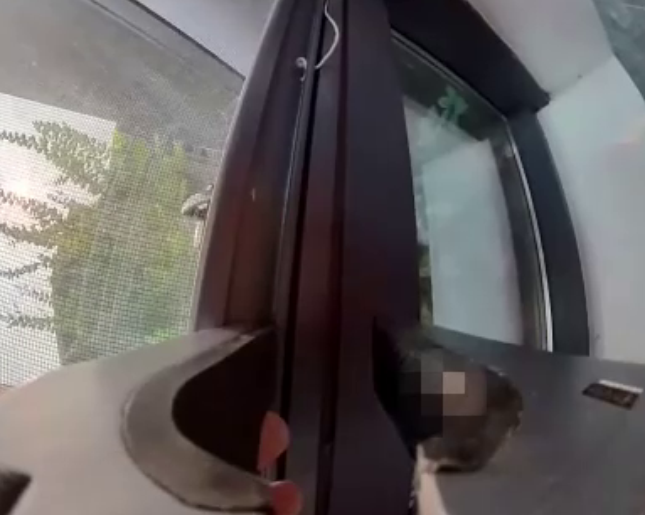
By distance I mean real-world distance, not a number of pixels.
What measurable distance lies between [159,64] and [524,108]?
0.92 meters

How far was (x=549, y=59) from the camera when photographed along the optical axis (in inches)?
13.97

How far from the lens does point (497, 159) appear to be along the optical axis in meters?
0.60

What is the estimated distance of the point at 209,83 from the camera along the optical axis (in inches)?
17.41

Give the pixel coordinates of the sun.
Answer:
[22,185]

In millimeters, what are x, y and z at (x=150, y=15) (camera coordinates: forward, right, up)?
(288, -335, 425)

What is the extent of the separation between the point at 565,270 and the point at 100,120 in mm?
968

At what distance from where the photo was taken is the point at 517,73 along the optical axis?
0.41 m

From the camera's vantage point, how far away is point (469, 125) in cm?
61.4

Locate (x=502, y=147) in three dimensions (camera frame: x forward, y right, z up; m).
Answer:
(0.582, 0.515, 0.288)

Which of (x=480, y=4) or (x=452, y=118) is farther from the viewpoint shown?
(x=452, y=118)

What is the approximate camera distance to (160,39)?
33.6 centimetres

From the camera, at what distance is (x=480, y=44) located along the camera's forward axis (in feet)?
1.18

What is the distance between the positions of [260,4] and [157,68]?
237 mm

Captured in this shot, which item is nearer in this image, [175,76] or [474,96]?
[175,76]

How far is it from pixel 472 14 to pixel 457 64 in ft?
0.42

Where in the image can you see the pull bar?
[337,271]

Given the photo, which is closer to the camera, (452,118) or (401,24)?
(401,24)

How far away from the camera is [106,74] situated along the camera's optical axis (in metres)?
0.29
